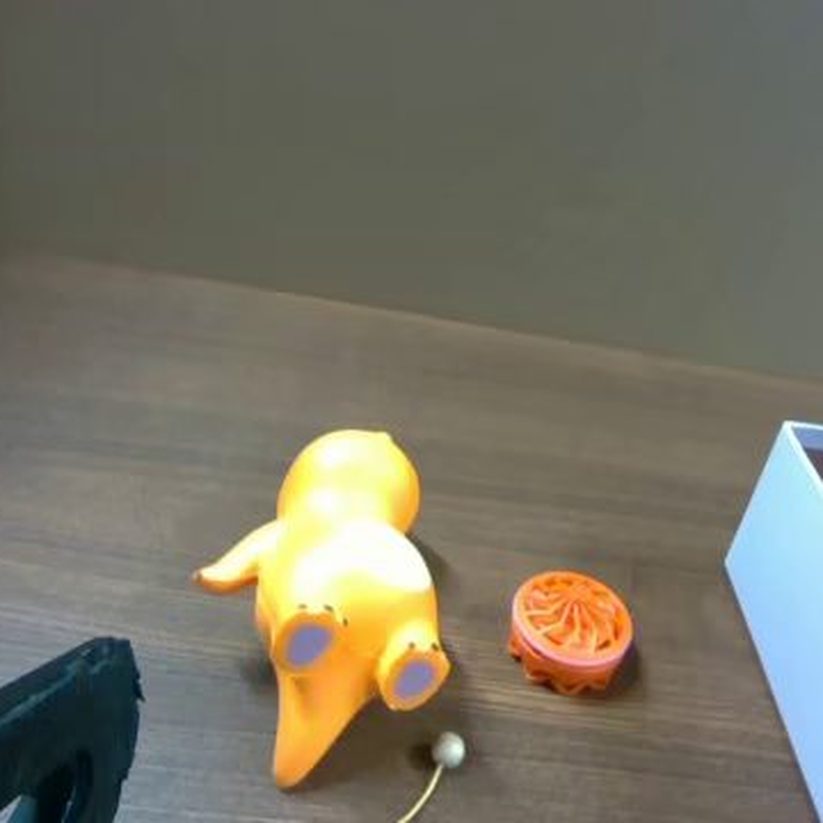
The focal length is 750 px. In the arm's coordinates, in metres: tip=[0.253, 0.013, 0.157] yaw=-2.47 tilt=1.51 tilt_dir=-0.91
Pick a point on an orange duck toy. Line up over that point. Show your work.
Orange duck toy: at (346, 597)
Where the gripper would land: below the picture
Error right in the picture: about -0.032 m
Error up in the picture: about 0.115 m
Picture right, in the arm's axes = (cos(yaw), sin(yaw)) = (cos(-2.47), sin(-2.47)) = (-0.783, -0.622)
Picture up, in the arm's axes = (-sin(yaw), cos(yaw)) = (0.622, -0.783)
Move = error right * picture right + error up * picture up = -0.032 * (-0.783, -0.622) + 0.115 * (0.622, -0.783) = (0.097, -0.070) m
Goal = tip + move = (0.253, 0.013) + (0.097, -0.070) = (0.350, -0.057) m
Length of the move = sqrt(0.097^2 + (-0.070)^2) = 0.120 m
Lined up to begin with (within 0.02 m)? 0.120 >= 0.02, so no
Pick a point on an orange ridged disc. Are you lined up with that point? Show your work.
Orange ridged disc: at (570, 627)
Where the gripper would land: below the picture
Error right in the picture: about 0.057 m
Error up in the picture: about 0.158 m
Picture right, in the arm's axes = (cos(yaw), sin(yaw)) = (cos(-2.47), sin(-2.47)) = (-0.783, -0.622)
Picture up, in the arm's axes = (-sin(yaw), cos(yaw)) = (0.622, -0.783)
Move = error right * picture right + error up * picture up = 0.057 * (-0.783, -0.622) + 0.158 * (0.622, -0.783) = (0.054, -0.159) m
Goal = tip + move = (0.253, 0.013) + (0.054, -0.159) = (0.307, -0.146) m
Length of the move = sqrt(0.054^2 + (-0.159)^2) = 0.168 m
Lined up (within 0.02 m)? 0.168 >= 0.02, so no
